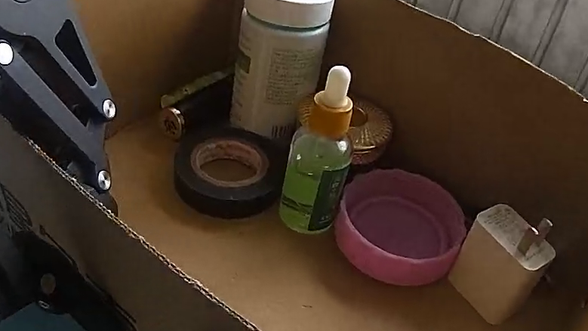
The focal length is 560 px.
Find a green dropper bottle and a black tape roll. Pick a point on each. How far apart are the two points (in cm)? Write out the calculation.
Green dropper bottle: at (319, 158), depth ≈ 29.3 cm
Black tape roll: at (210, 195), depth ≈ 31.3 cm
Offset across the image ≈ 6.4 cm
Depth offset = 31.3 − 29.3 = 2.0 cm
Total distance = √(offset across the image² + depth offset²) = √(6.4² + 2.0²) = 6.7 cm
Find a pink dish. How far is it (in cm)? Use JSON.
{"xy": [398, 226], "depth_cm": 33.7}
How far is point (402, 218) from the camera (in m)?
0.34
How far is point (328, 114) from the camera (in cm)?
28.2
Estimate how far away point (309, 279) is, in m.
0.30
